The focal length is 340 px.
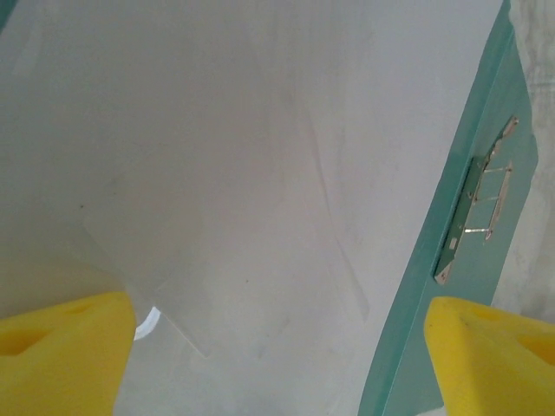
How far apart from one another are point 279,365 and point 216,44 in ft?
0.414

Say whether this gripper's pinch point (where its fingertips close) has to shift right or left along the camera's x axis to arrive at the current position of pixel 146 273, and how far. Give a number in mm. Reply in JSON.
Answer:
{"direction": "left", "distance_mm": 38}

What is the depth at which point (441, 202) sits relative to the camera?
0.231 meters

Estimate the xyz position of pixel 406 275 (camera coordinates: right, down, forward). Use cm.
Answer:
(8.3, 4.4, 21.7)

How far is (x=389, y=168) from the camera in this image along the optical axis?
0.177 m

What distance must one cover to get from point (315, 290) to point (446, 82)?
14.8 centimetres

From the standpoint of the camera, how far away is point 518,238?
430mm

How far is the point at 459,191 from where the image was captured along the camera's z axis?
249 mm

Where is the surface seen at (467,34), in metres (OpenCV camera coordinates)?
(0.119, -0.107, 0.209)

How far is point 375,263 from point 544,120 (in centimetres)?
36.7

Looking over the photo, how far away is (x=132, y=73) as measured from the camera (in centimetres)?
8.4

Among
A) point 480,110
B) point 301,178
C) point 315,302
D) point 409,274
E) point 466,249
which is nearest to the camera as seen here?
point 301,178

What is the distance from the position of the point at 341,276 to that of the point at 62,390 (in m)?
0.123

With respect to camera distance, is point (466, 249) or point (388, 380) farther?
point (466, 249)

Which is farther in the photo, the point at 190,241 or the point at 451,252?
the point at 451,252

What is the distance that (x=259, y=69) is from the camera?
0.109m

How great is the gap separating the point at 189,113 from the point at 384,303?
165 mm

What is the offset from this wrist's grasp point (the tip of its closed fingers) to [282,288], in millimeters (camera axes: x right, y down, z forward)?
(1, 3, 41)

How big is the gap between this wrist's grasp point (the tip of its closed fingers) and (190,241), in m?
0.034

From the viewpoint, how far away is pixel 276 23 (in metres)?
0.110

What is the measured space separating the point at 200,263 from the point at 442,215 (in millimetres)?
191

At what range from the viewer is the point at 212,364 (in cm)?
11.9

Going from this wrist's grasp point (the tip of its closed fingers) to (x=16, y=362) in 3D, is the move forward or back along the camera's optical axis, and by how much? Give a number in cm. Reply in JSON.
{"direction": "back", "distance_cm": 3.7}

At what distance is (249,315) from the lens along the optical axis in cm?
12.7

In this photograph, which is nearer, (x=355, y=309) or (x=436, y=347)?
(x=436, y=347)

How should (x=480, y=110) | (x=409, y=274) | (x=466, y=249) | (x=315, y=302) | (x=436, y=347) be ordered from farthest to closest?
(x=466, y=249)
(x=480, y=110)
(x=409, y=274)
(x=315, y=302)
(x=436, y=347)

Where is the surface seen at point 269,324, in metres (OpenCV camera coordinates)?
(-0.003, 0.047, 0.135)
